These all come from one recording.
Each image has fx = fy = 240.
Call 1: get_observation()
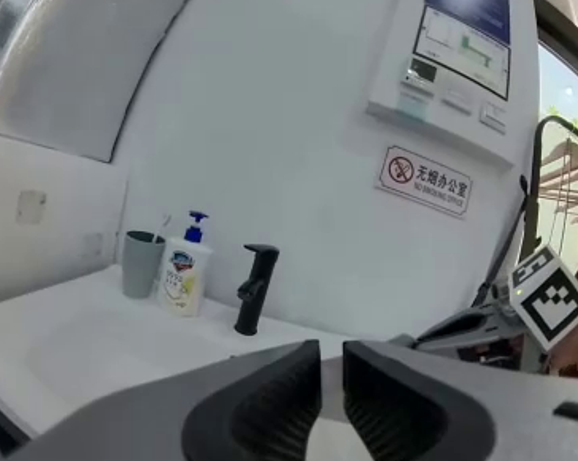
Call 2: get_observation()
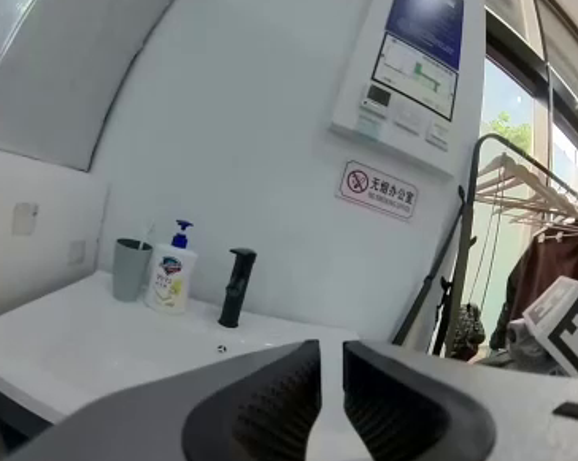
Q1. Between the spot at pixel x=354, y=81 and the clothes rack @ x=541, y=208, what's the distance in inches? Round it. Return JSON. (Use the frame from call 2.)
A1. {"result_in": 32}

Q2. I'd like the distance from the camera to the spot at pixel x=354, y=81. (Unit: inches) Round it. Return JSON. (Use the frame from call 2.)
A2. {"result_in": 24}

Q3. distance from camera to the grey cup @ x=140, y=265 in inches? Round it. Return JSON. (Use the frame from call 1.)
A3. {"result_in": 17}

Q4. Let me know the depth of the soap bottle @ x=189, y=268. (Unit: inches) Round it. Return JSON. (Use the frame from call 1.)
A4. {"result_in": 17}

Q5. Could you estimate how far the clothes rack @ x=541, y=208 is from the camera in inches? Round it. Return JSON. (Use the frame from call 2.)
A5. {"result_in": 23}

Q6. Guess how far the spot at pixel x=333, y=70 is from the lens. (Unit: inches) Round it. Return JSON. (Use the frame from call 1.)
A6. {"result_in": 21}

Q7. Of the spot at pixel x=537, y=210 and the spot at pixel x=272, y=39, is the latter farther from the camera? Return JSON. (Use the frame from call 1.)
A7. {"result": true}

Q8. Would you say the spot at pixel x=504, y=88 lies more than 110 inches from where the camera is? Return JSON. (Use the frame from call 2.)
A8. {"result": false}

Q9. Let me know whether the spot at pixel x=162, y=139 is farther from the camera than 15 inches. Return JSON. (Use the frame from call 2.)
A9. {"result": true}

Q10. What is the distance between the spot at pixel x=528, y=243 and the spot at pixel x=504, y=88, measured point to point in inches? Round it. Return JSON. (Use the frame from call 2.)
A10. {"result_in": 47}

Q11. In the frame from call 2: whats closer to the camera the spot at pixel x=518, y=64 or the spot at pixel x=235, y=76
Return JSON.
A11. {"result": "spot at pixel x=235, y=76"}

